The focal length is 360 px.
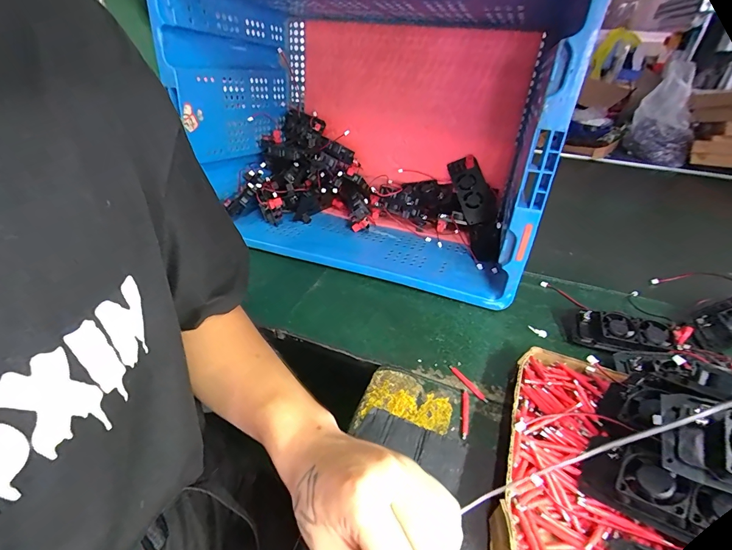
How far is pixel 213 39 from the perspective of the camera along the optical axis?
618mm

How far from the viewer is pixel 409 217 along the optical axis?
70.3 centimetres

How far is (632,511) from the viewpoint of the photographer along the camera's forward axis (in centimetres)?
26.8

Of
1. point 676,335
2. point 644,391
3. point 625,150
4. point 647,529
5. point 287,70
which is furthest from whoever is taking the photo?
point 625,150

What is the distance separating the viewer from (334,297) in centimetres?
55.3

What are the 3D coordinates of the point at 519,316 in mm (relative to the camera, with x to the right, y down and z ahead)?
(220, 60, 516)

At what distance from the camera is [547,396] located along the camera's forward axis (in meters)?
0.36

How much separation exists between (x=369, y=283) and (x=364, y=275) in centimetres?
1.6

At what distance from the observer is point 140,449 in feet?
0.73

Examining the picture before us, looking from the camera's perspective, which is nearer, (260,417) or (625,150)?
(260,417)

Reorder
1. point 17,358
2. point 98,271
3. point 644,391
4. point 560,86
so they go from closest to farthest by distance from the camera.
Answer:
point 17,358, point 98,271, point 644,391, point 560,86

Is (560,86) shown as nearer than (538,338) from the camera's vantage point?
Yes

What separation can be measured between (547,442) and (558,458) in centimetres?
1.5

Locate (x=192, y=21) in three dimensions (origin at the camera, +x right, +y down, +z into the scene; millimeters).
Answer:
(-275, -401, 569)

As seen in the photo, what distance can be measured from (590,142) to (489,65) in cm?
83.6

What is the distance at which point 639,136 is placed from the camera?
3.575 ft

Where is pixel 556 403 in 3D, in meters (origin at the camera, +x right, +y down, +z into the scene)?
(0.189, 0.127, 0.357)

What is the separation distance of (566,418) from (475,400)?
0.09 metres

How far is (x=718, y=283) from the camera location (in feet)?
1.79

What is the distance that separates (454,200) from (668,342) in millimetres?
399

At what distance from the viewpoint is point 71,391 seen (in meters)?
0.17

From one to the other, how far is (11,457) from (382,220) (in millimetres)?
636

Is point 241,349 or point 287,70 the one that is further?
point 287,70
